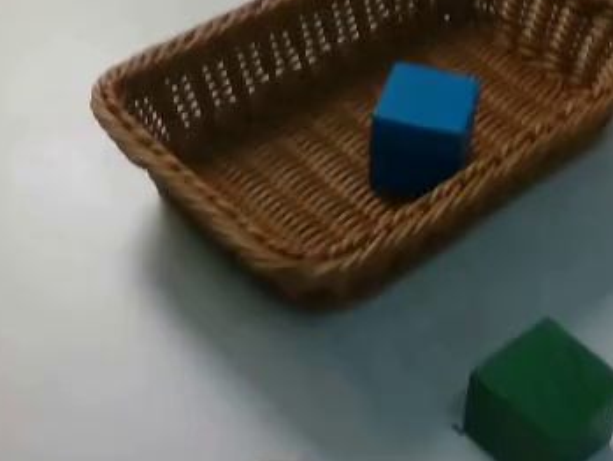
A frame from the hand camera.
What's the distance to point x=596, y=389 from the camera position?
Close to 45.2 centimetres.
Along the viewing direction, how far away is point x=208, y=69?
61.5 centimetres.
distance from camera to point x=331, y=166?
The camera is 61.3 centimetres from point x=331, y=166.
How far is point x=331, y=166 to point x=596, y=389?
Estimated: 22.1 centimetres.
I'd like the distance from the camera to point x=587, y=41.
It's 64.8 centimetres away.
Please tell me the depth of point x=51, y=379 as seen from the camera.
Around 52.4 centimetres.
